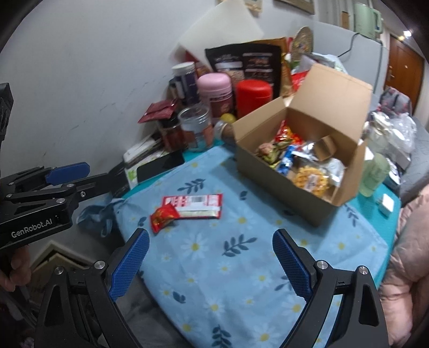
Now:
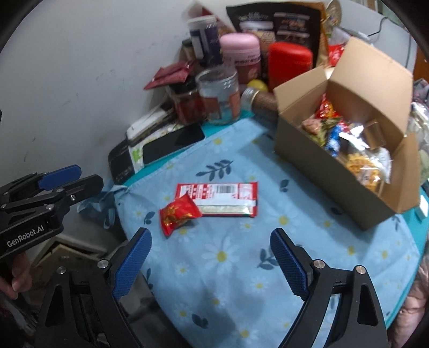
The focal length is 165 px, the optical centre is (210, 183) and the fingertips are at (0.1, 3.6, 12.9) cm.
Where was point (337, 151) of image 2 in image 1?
[289, 166]
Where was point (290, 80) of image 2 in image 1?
[246, 115]
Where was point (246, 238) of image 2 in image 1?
[213, 234]
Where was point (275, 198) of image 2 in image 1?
[236, 204]
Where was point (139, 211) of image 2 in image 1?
[134, 217]
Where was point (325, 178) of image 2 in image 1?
[274, 187]
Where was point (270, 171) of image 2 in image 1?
[232, 185]
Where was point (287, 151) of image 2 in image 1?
[247, 170]
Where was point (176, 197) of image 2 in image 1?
[162, 205]
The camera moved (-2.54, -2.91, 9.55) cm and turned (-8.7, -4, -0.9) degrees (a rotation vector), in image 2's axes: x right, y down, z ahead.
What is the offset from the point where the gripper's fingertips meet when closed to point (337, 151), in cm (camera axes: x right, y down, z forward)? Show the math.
In image 1: (289, 166)
Lens distortion: too large to triangulate
Depth ≈ 22.9 cm
Right of the camera ≈ 23.0 cm
Down from the camera ≈ -5.8 cm
Offset = (right, down, depth) - fingertips = (23.0, -5.8, 22.9) - (0.1, 3.6, 12.9) = (22.9, -9.4, 10.0) cm
Would closing now pinch that exact spot? no
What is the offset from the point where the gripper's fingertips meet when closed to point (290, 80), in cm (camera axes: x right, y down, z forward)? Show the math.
In image 1: (246, 115)
Lens distortion: too large to triangulate
Depth ≈ 20.5 cm
Right of the camera ≈ 12.9 cm
Down from the camera ≈ -16.4 cm
Offset = (right, down, depth) - fingertips = (12.9, -16.4, 20.5) - (0.1, 3.6, 12.9) = (12.8, -20.0, 7.6) cm
Would closing now pinch that exact spot? no
